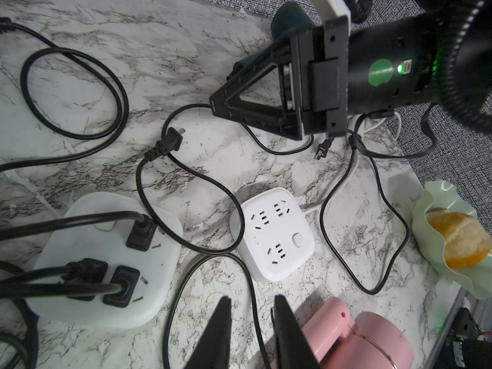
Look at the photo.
Which way and how far, on each of its three axes, should the hand travel to reach the pink blow dryer @ (x=373, y=345)? -> Right 5.4in, down 6.2in, forward 2.6in.
Gripper aimed at the white socket block @ (x=276, y=246), within 2in? -> No.
What is the current distance between the fingertips and the black plug @ (x=170, y=144)? -> Approx. 7.8in.
How far ahead of your fingertips is the white socket block @ (x=276, y=246), counting only the way the gripper faces? -> Approx. 4.9in.
